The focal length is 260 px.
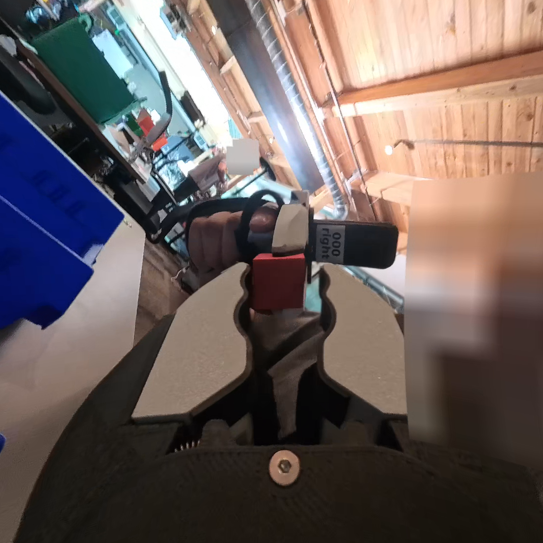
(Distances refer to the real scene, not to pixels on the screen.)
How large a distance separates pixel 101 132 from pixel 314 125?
3252mm

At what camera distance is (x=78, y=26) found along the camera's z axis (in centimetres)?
148.3

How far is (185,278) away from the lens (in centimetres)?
320.6

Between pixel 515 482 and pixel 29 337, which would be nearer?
pixel 515 482

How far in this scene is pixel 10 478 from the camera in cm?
17.9

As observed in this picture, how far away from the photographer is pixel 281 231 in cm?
14.6

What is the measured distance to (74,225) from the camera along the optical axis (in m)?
0.395

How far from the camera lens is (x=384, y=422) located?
0.058m

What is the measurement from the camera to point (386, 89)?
3058mm

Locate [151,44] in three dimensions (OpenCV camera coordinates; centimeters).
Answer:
(-216.1, -414.1, 525.8)

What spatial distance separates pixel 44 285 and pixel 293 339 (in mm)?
294

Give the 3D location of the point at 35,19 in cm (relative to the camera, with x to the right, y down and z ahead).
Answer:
(-362.2, -389.1, 459.4)

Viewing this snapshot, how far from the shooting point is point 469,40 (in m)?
2.194

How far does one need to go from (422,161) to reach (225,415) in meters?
4.106

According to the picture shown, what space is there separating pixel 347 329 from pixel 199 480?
2.22 inches

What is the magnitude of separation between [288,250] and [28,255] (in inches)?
8.44

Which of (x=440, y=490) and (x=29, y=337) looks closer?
(x=440, y=490)

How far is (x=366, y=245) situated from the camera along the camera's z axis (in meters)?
0.253

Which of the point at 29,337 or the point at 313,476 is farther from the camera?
the point at 29,337

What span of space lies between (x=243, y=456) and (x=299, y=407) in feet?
0.965

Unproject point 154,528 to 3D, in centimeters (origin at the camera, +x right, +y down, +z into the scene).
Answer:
(-1.8, 4.1, 4.1)
